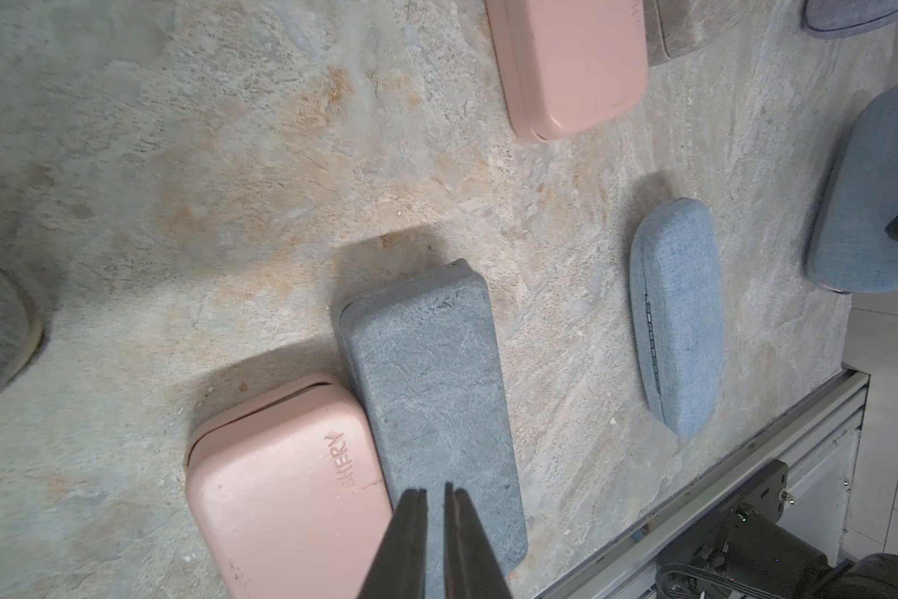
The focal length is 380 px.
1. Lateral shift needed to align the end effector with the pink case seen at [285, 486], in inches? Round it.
2 inches to the left
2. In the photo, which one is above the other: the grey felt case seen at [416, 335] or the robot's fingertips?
the grey felt case seen at [416, 335]
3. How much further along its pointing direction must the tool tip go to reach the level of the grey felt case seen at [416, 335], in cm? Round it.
~7 centimetres
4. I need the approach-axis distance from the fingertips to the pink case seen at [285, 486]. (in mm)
~35 millimetres
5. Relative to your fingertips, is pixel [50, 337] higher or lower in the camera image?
higher
